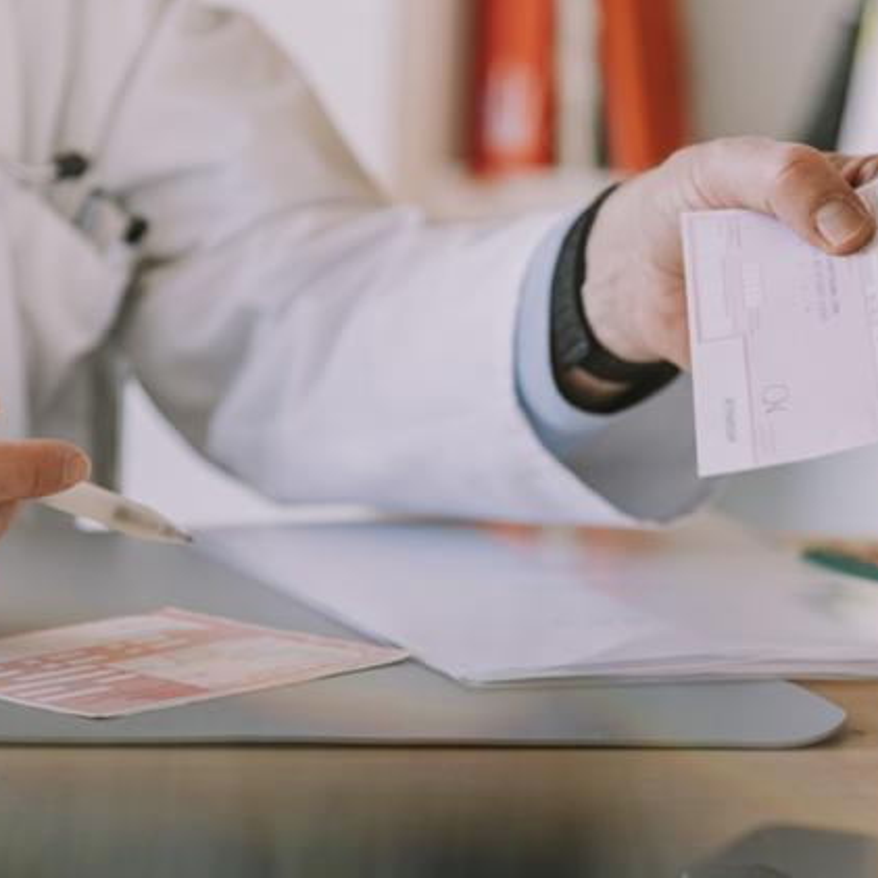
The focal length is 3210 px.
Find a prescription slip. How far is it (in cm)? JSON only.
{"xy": [132, 664], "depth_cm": 106.4}
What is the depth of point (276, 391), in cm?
149.1
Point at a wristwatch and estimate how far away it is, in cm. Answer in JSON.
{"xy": [582, 336], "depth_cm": 129.6}
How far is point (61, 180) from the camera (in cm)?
150.3
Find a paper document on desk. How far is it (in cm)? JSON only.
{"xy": [614, 601], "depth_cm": 119.5}
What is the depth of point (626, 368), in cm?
130.2
